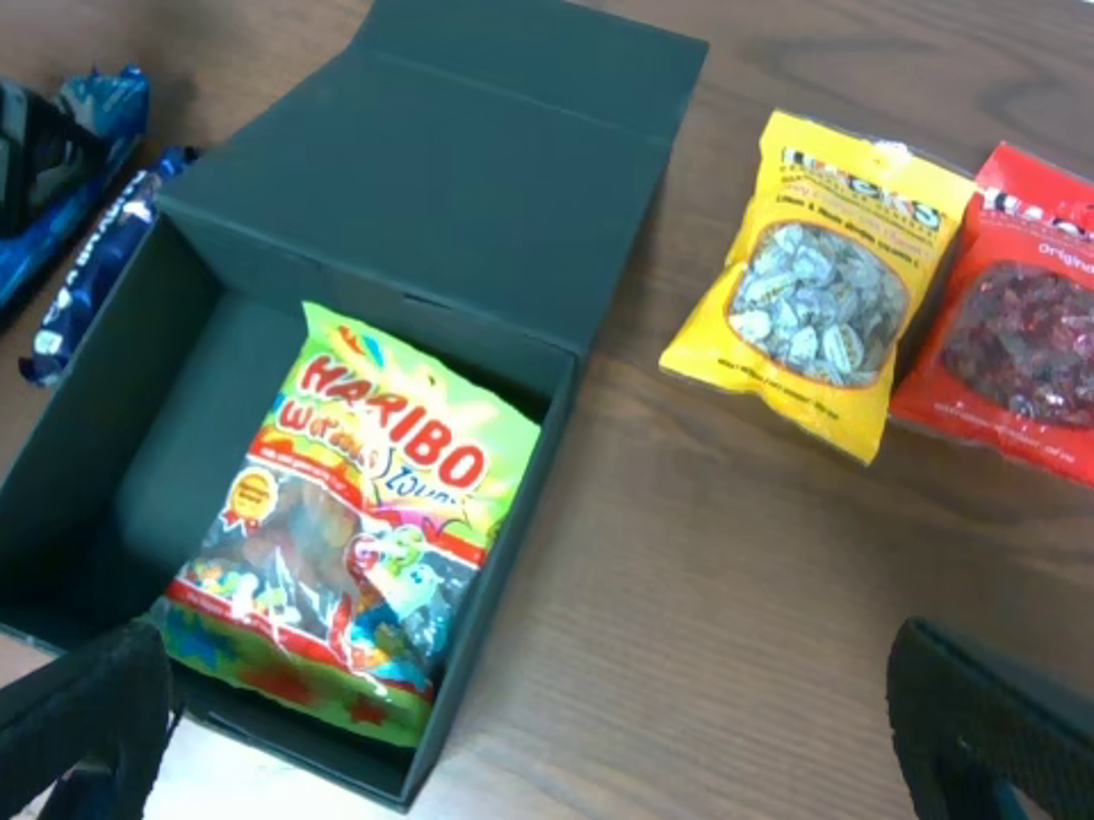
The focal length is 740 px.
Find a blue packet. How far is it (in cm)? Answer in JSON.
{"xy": [117, 238], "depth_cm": 37.9}
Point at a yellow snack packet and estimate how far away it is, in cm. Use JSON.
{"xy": [789, 333], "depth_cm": 35.6}
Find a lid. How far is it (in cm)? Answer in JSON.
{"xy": [450, 167], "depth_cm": 37.2}
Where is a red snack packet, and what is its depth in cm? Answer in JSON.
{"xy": [1067, 276], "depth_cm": 35.7}
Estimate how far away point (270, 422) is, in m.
0.360
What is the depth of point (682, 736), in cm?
33.3
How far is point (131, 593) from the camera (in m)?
0.353
